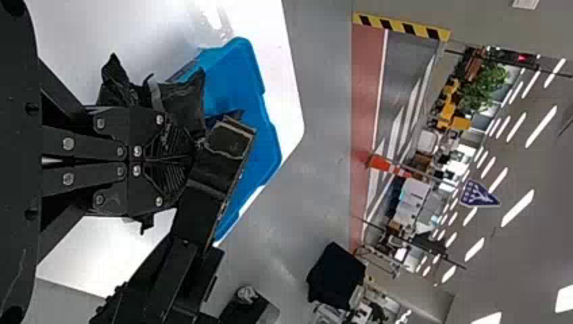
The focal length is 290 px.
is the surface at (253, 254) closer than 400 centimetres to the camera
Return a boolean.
True
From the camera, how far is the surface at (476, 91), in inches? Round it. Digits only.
353
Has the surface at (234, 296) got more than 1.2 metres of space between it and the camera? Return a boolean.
True
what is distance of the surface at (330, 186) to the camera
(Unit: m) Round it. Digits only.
3.81
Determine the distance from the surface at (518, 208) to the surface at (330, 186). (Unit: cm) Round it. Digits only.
347
